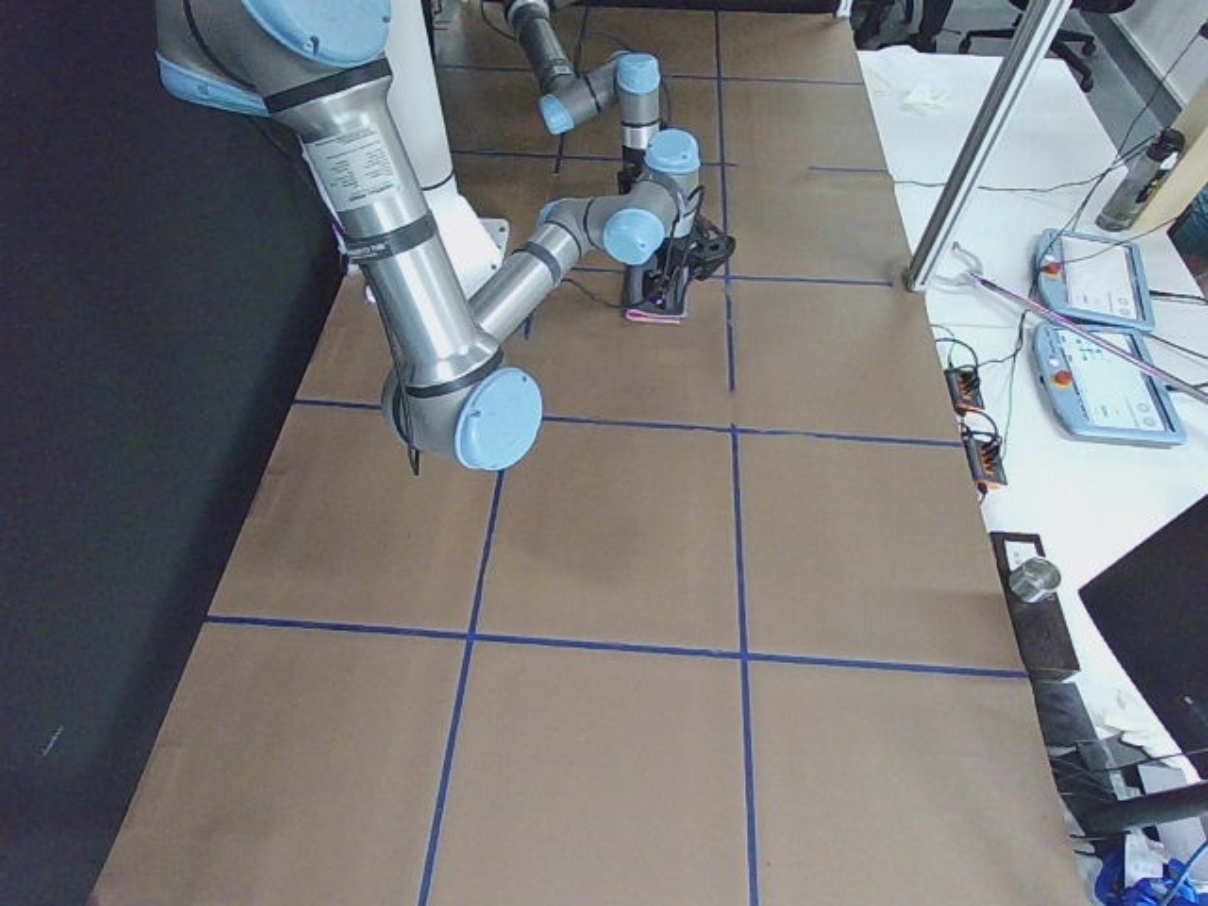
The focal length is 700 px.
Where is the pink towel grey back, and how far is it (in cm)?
(638, 314), 139.1 cm
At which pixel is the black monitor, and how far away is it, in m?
(1152, 601), 0.878 m
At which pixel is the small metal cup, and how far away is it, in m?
(1033, 580), 1.080 m
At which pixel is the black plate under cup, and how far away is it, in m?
(1042, 631), 1.064 m
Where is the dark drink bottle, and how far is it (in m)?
(1165, 144), 1.562 m
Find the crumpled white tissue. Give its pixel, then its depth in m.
(920, 100), 2.036 m
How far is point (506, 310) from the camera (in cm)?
94.7
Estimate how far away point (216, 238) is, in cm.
112.7
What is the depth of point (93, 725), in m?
0.962
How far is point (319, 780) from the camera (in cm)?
91.2
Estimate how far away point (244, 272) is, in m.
1.230
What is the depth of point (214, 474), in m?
1.205
